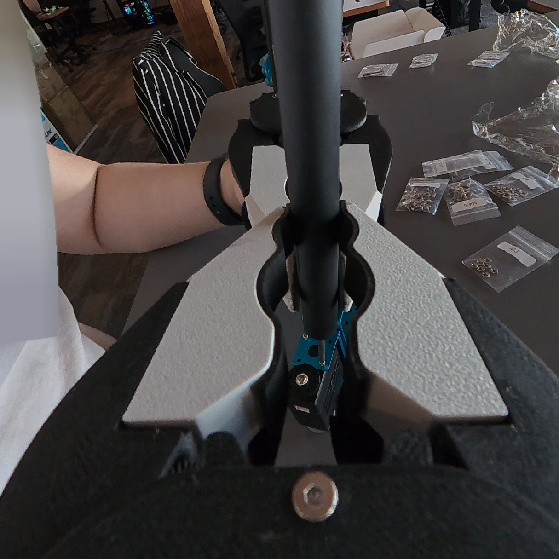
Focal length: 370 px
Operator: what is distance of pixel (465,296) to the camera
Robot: Depth: 86mm.
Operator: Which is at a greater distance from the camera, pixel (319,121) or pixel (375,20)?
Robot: The farther one is pixel (375,20).
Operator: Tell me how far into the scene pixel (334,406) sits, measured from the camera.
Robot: The depth is 244mm.
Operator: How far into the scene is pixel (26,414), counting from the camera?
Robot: Estimated at 267mm.
